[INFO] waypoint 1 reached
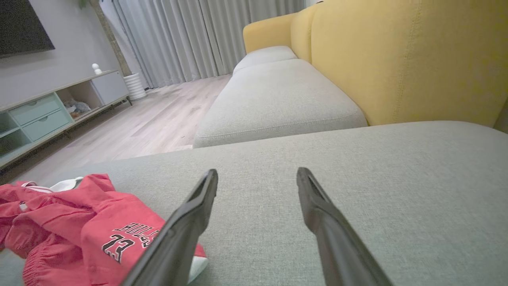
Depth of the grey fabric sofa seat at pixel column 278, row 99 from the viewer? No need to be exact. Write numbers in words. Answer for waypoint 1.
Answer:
six hundred eighty-four millimetres
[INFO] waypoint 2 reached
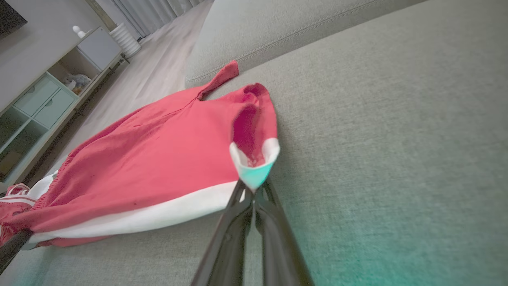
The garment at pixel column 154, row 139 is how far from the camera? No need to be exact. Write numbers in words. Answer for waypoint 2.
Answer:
two hundred thirty-eight millimetres
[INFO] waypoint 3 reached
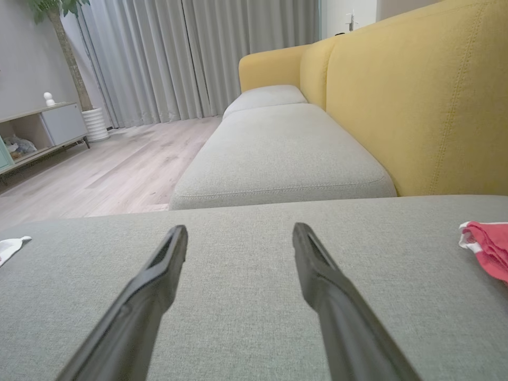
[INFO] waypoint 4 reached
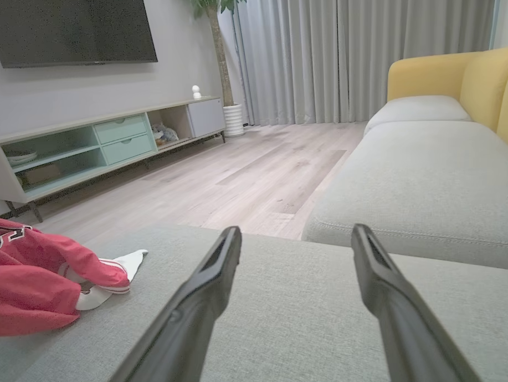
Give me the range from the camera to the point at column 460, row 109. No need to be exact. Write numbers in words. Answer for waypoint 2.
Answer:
one hundred seventeen millimetres
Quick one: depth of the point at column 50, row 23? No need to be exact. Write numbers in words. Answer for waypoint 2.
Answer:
two thousand two hundred millimetres
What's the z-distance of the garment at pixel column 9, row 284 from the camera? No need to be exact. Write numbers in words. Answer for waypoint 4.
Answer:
three hundred forty-one millimetres
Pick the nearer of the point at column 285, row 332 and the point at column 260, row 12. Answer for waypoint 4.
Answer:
the point at column 285, row 332
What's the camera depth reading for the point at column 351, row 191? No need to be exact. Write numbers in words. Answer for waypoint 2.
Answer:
one hundred thirteen millimetres
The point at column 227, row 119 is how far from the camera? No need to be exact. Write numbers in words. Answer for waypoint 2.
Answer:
one hundred sixty-nine millimetres
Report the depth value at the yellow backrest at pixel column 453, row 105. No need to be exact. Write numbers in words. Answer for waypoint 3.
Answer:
four hundred ninety-seven millimetres
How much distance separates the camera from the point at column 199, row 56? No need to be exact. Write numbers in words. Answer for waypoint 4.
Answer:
three thousand three hundred seventy-six millimetres
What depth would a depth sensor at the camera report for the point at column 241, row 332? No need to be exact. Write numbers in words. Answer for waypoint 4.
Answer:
two hundred ninety millimetres
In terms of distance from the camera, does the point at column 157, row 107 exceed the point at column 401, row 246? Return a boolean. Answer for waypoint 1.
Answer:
true
